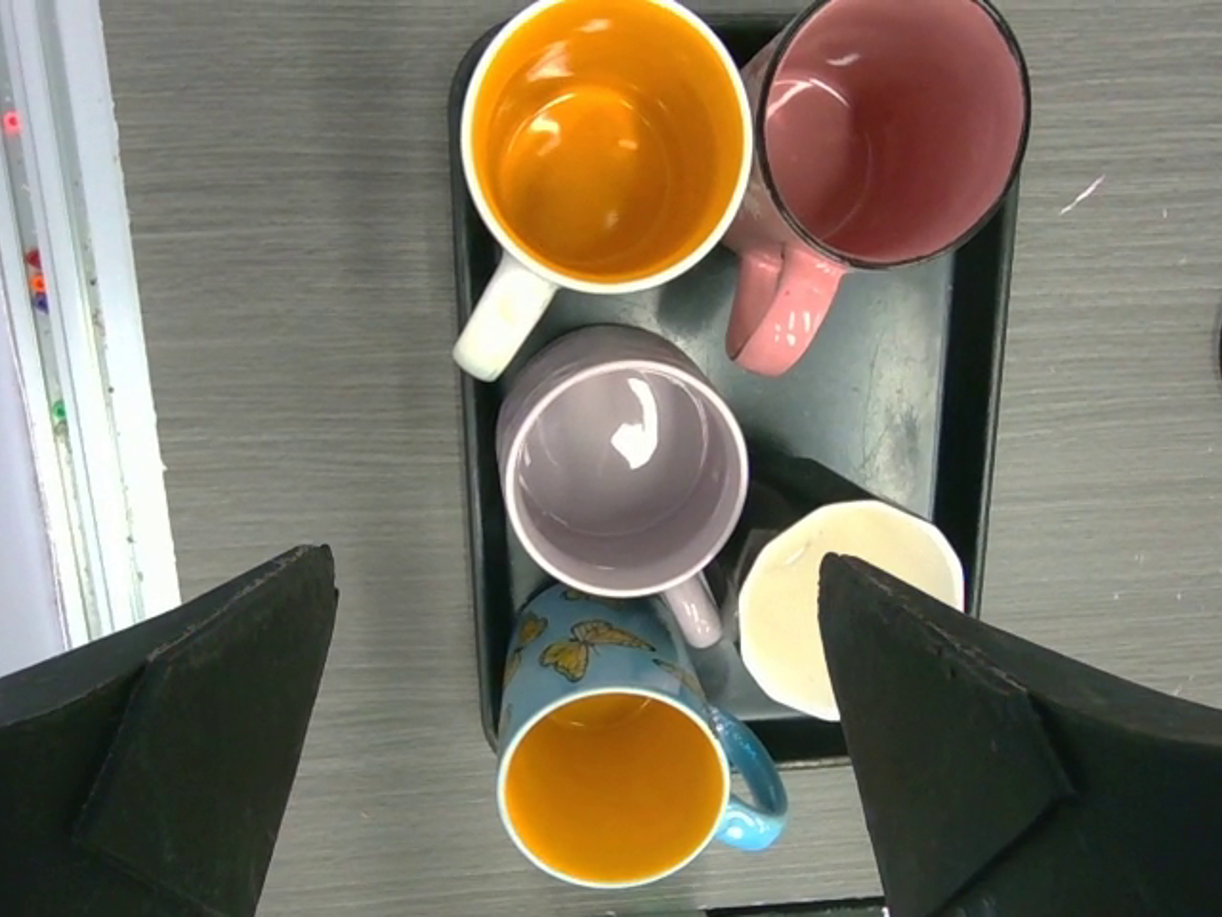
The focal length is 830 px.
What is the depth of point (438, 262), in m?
0.37
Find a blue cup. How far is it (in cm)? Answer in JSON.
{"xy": [619, 746], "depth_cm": 36.9}
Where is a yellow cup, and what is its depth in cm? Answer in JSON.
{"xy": [608, 113], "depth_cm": 34.6}
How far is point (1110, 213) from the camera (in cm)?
38.1
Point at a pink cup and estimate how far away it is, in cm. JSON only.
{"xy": [888, 77], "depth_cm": 31.1}
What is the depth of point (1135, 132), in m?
0.37
